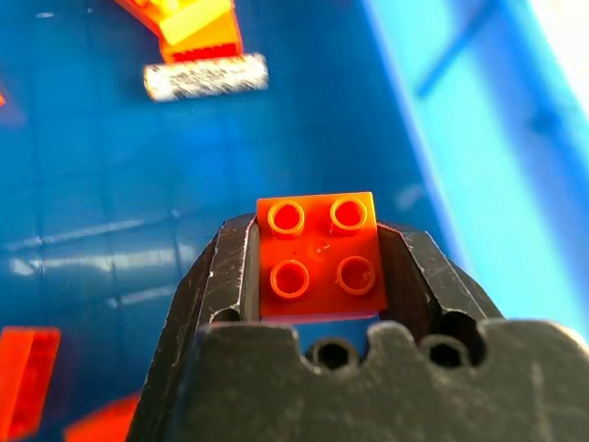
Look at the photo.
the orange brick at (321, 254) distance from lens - 9.4cm
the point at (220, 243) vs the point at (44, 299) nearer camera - the point at (220, 243)
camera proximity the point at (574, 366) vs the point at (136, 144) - the point at (574, 366)
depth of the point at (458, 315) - 6.3cm
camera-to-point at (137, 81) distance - 15.1cm
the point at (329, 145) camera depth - 14.4cm
